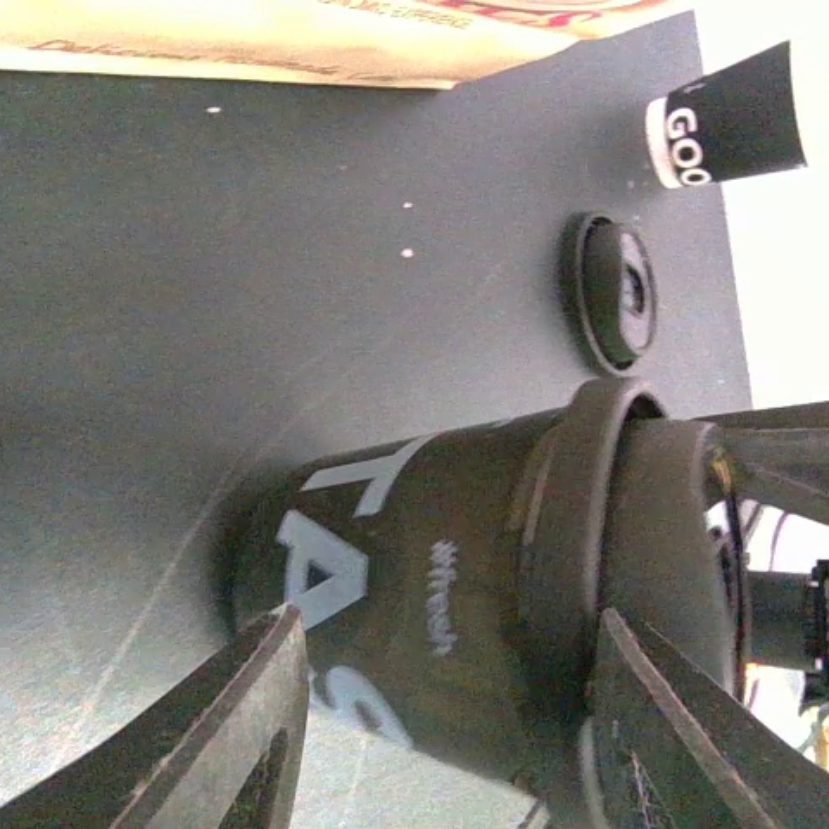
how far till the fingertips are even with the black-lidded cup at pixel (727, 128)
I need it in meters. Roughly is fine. 0.40 m
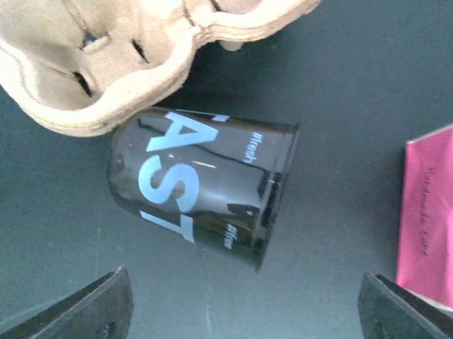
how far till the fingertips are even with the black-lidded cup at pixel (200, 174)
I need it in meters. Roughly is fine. 0.06 m
